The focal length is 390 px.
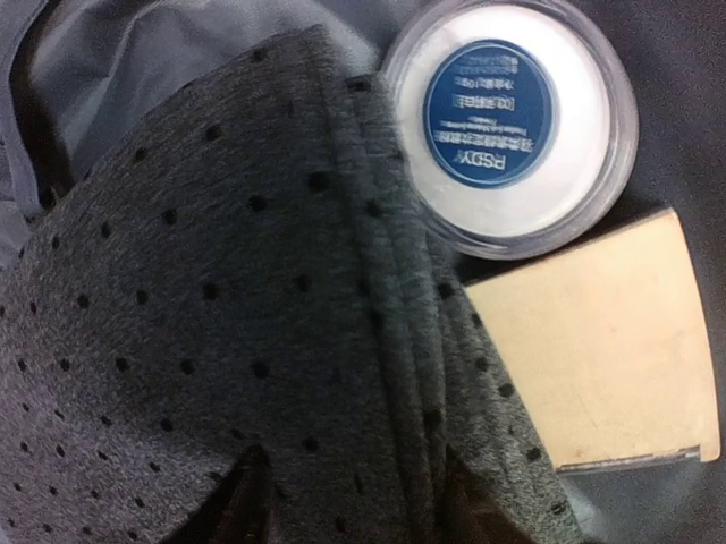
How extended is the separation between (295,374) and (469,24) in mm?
90

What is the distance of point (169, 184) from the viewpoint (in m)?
0.086

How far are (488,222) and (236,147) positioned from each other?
0.060 metres

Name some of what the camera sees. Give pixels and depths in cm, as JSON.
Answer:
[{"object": "white lid", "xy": [573, 187], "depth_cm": 7.2}, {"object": "beige card", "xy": [590, 363], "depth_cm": 8.4}, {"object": "round jar", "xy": [508, 125], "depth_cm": 7.6}, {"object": "grey perforated cloth", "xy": [227, 317], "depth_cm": 8.6}]

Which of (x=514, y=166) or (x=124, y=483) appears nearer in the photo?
(x=514, y=166)

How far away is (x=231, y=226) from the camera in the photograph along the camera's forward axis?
0.085 meters

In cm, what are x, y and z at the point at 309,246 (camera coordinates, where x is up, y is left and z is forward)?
(0.4, 0.9, 8.2)

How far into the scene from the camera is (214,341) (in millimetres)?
87

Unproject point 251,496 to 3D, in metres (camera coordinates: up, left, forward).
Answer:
(-0.051, 0.023, 0.074)

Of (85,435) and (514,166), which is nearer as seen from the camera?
(514,166)

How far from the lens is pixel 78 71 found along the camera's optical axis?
0.100m

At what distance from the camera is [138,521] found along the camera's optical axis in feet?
0.333

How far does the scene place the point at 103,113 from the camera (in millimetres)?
111

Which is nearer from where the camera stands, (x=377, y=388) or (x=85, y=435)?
(x=377, y=388)

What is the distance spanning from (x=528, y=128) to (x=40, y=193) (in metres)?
0.155

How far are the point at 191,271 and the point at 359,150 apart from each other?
4.8 centimetres

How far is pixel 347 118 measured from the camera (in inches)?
3.16

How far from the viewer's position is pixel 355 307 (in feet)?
0.261
